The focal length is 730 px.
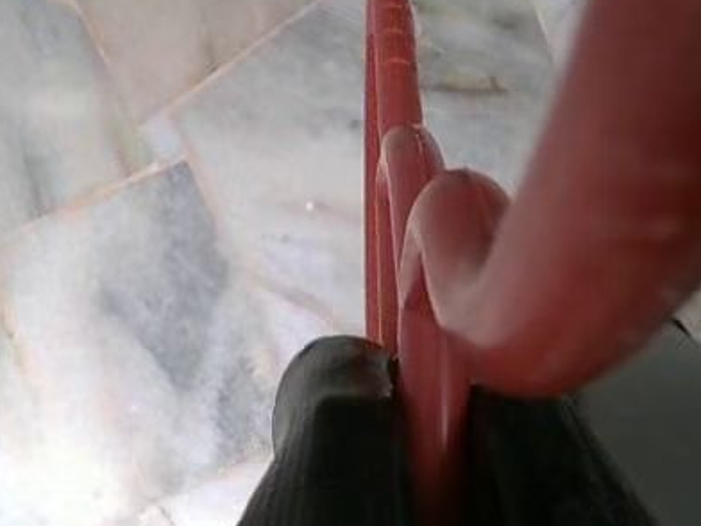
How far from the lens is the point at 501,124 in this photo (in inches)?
24.65

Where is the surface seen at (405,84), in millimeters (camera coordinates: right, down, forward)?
(12, -37, 158)

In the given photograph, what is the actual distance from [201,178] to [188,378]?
17.8cm

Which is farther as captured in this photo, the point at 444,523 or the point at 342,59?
the point at 342,59

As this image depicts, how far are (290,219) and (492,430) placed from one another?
575mm

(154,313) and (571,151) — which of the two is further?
(154,313)

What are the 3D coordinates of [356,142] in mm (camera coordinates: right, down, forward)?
(6, -102, 632)

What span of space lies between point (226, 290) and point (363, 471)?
595 mm

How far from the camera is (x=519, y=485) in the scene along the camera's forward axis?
0.06 meters

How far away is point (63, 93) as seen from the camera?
25.27 inches

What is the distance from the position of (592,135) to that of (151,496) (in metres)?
0.66

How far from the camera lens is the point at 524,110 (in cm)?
62.5

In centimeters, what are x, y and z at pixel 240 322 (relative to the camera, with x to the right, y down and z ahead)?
(-9.7, 5.4, 65.0)

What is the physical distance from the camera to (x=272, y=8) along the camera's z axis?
62.7 cm

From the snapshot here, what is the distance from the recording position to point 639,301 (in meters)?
0.08

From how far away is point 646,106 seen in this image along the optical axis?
0.08 m

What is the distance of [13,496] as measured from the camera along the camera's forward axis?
67.4 cm

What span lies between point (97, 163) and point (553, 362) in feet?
2.04

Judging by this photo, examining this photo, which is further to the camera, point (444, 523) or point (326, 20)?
point (326, 20)

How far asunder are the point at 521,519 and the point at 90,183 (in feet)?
2.10

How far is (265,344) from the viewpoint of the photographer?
650mm
